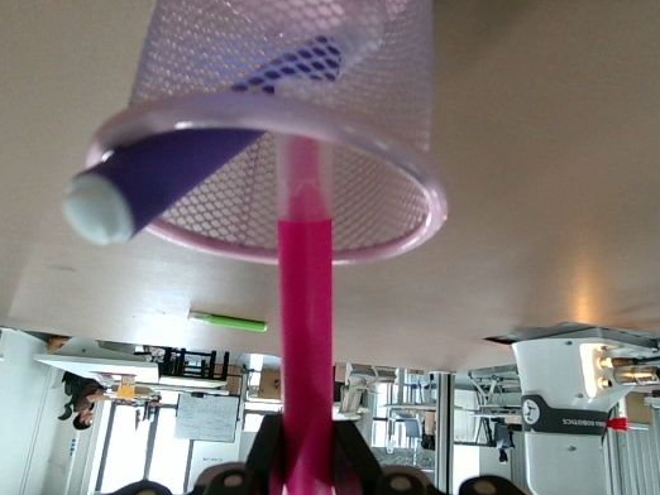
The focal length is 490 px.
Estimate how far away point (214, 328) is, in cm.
90.3
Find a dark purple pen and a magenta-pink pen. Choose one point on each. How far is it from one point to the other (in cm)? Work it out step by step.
Dark purple pen: pixel (182, 164), depth ≈ 10.3 cm
Magenta-pink pen: pixel (306, 342), depth ≈ 12.9 cm
Offset in the image plane ≈ 4.8 cm
Depth offset = 12.9 - 10.3 = 2.6 cm
Distance = √(offset in the image plane² + depth offset²) = √(4.8² + 2.6²) = 5.5 cm
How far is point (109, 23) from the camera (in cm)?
19.5
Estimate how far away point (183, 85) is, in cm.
10.8
